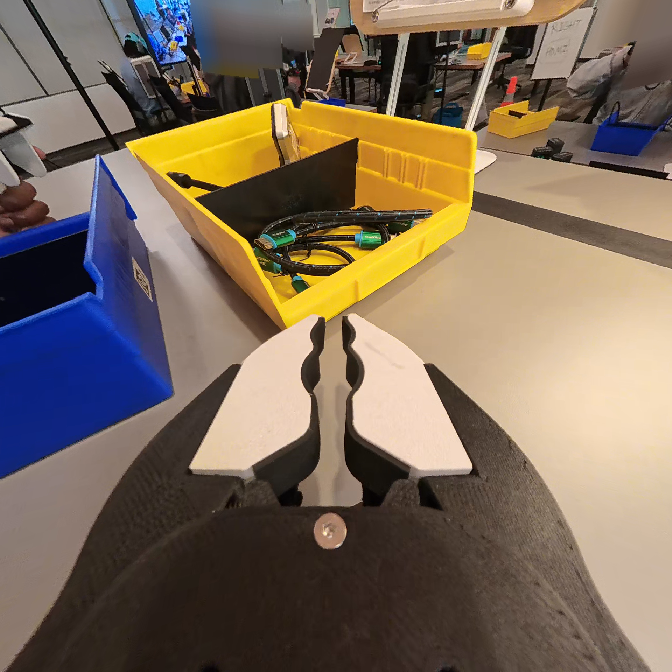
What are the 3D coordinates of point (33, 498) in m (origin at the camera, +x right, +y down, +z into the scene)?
(-0.189, 0.102, 0.176)

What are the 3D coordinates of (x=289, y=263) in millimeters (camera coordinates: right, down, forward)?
(-39, -62, 240)

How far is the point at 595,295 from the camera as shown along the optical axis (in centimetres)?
23.6

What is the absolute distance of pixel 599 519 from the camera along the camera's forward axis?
141mm

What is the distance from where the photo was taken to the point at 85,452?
193mm

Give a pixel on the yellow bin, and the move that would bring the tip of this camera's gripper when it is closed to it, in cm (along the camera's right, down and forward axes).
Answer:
(363, 287), offset (2.3, -3.0, 7.7)

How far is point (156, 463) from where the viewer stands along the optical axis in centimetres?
6.5

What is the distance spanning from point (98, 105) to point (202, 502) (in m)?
7.451

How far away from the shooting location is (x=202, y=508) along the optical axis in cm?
5.7

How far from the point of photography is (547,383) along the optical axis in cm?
19.0

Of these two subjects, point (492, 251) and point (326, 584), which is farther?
point (492, 251)

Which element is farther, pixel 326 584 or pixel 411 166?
pixel 411 166

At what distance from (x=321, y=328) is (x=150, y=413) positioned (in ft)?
0.550

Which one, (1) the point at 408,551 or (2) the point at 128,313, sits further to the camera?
(2) the point at 128,313

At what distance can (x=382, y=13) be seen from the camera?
1.269ft

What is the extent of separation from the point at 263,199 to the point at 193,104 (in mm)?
2578

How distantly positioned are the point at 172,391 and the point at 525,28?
6.390m

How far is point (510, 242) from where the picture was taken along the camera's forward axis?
29.5 centimetres
